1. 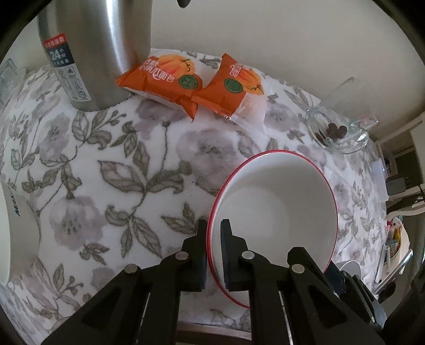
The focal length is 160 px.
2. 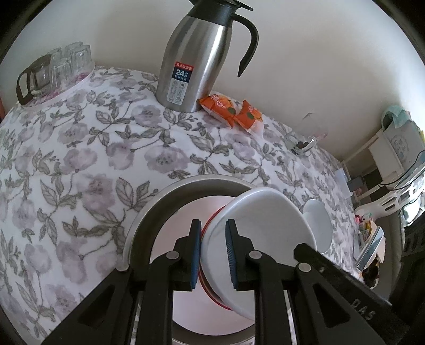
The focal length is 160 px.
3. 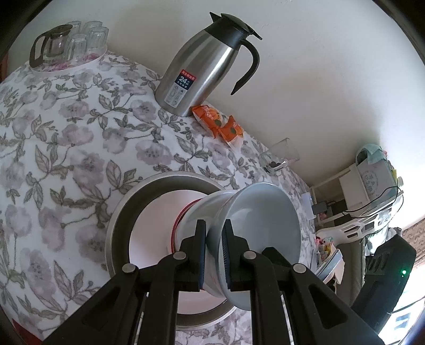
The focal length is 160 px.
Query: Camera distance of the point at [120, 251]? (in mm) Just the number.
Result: 149
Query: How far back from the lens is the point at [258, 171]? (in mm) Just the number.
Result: 479
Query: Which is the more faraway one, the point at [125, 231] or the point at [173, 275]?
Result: point at [125, 231]
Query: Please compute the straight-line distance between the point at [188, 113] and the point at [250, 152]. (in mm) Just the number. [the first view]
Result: 79
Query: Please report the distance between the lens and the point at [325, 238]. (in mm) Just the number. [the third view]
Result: 605
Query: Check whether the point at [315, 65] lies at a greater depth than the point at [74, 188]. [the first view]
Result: yes
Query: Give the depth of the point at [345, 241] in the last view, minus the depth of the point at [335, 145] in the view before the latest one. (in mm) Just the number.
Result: 119
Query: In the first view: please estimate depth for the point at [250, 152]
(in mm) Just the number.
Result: 175
